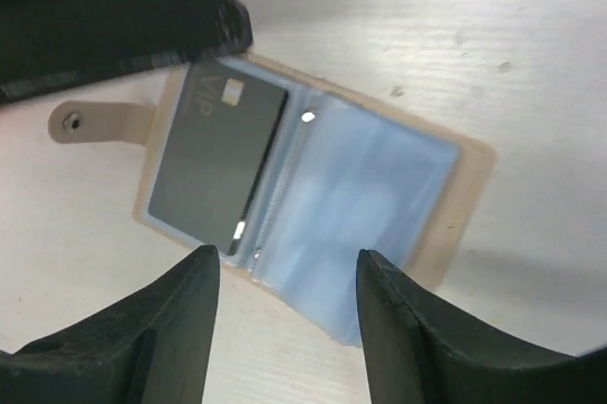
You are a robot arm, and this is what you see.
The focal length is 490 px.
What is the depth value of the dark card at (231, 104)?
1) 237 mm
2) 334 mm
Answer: 1)
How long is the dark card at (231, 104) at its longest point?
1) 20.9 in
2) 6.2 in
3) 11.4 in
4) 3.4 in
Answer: 4)
